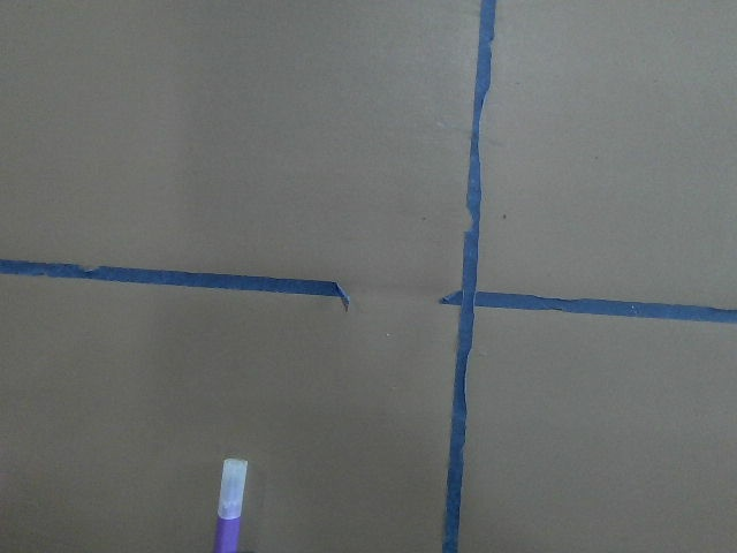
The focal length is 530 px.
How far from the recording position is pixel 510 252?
36.5 cm

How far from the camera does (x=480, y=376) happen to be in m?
0.363

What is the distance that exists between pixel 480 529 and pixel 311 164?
27.5 cm

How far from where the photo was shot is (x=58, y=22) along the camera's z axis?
37.9cm

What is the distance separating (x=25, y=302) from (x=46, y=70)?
6.52 inches

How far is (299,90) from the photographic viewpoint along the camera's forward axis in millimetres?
373

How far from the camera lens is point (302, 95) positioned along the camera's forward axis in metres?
0.373

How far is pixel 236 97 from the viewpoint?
14.73 inches

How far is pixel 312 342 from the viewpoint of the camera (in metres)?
0.368

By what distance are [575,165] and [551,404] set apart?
0.540 ft

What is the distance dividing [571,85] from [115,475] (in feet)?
1.360

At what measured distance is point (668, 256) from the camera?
362 mm

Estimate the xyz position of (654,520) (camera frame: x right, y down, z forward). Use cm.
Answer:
(19.2, 16.5, 35.7)

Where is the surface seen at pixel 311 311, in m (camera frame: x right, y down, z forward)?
(-0.040, 0.026, 0.368)

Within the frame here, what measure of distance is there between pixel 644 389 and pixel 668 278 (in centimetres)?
7.8

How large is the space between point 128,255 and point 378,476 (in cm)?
23.1

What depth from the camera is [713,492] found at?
1.169ft

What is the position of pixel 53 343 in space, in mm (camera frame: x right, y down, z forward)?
(-222, 48, 373)
